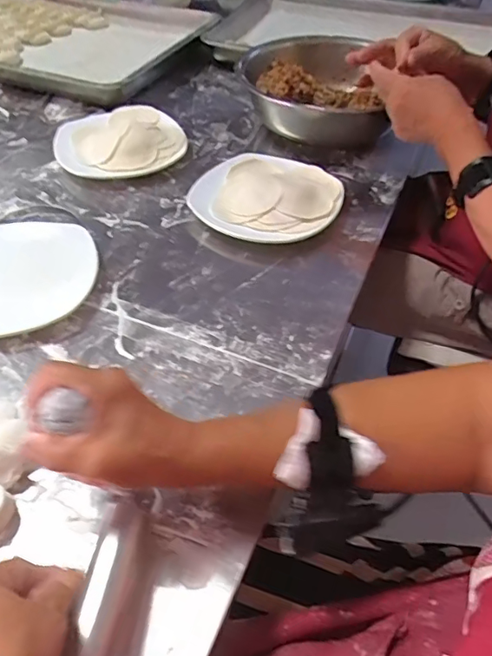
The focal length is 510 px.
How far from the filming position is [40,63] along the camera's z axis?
3.103 feet

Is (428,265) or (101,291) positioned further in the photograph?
(428,265)

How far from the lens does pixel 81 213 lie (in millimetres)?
644

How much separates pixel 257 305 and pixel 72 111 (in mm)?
531

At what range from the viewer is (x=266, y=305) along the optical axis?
54.8 centimetres

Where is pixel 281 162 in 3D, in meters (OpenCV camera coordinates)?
(0.048, -0.224, 0.701)

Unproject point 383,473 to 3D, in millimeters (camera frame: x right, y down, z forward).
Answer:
(96, 102, 358)

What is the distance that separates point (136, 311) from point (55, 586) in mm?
283

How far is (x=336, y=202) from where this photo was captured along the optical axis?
0.650 m

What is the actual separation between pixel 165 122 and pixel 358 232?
33.7 cm

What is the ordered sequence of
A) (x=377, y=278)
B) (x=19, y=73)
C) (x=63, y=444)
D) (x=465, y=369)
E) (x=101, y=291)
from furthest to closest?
(x=19, y=73) > (x=377, y=278) > (x=101, y=291) > (x=465, y=369) > (x=63, y=444)

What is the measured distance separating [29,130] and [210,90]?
0.314 m

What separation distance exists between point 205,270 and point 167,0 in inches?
33.23

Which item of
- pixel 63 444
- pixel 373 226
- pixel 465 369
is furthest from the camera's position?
pixel 373 226

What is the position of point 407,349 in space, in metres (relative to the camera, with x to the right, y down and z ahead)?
(0.225, 0.030, 0.719)

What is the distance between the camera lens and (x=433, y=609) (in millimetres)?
357

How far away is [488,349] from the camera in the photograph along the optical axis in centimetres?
67.8

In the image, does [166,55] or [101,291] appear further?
[166,55]

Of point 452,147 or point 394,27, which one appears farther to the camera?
point 394,27

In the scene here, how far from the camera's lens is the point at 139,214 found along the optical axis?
0.652m

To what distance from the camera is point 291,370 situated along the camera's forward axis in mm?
488

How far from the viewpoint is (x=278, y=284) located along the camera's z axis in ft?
1.873

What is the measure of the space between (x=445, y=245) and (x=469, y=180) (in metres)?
0.155
